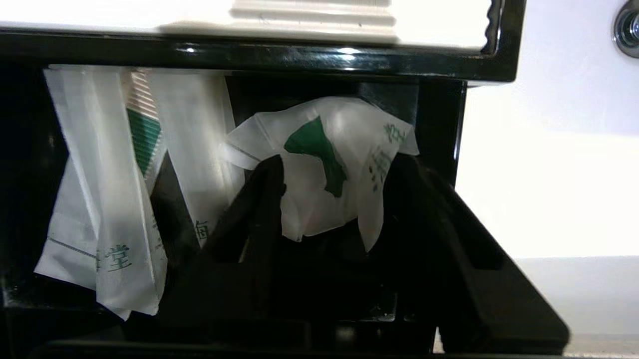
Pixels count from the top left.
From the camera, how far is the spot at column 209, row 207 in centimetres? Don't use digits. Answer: fourteen centimetres
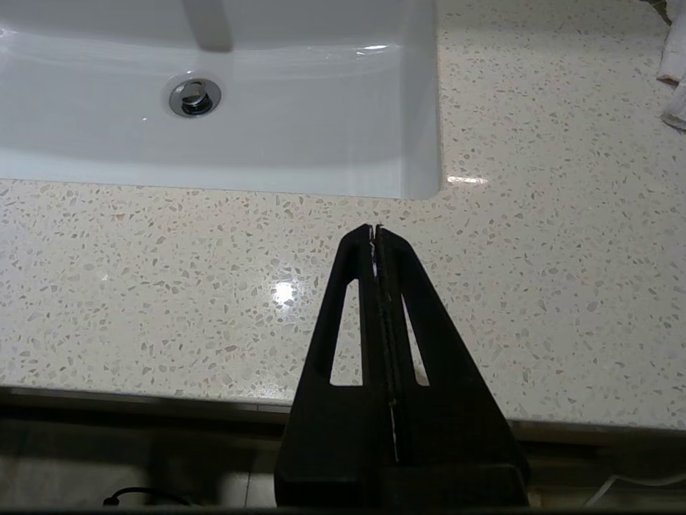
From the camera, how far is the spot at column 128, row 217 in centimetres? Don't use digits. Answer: twenty-four centimetres
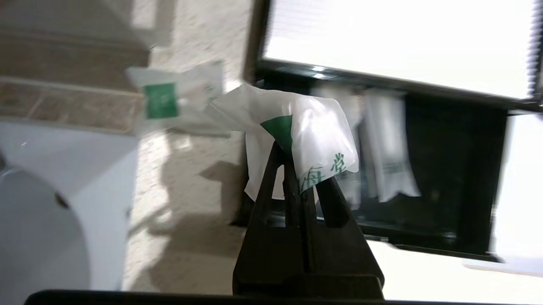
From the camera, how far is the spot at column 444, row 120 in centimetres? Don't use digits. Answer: twenty-six centimetres
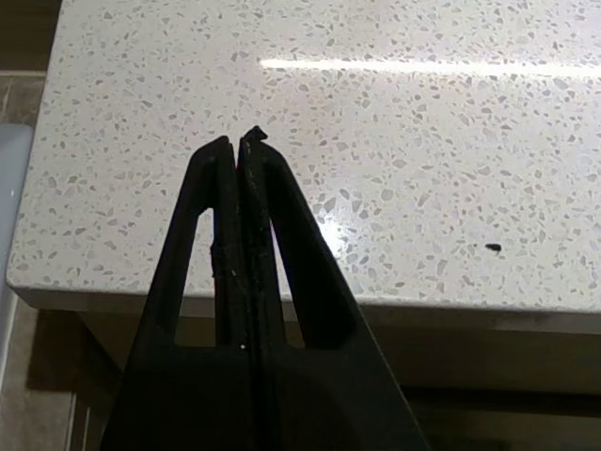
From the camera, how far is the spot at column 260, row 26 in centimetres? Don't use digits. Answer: thirty-two centimetres
